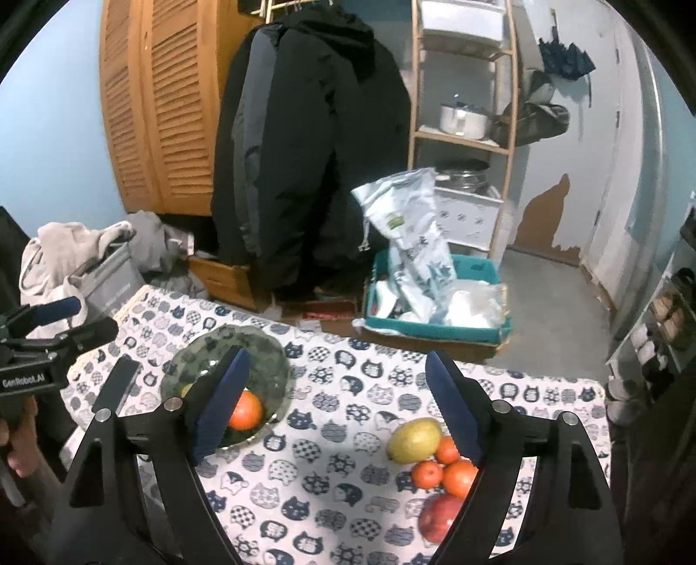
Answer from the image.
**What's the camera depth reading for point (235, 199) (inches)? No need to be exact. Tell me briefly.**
Close to 25 inches.

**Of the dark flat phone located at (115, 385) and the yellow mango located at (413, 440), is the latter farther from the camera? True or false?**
false

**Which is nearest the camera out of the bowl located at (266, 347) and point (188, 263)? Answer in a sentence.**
The bowl located at (266, 347) is the nearer one.

